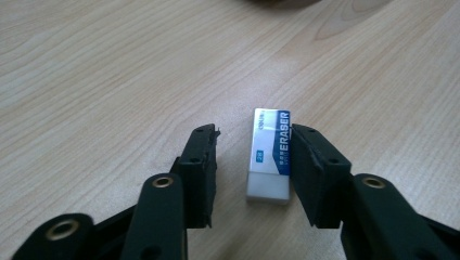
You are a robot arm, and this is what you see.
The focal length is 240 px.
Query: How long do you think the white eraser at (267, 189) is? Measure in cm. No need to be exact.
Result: 4 centimeters
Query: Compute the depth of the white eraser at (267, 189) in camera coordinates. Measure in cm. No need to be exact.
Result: 9 centimeters
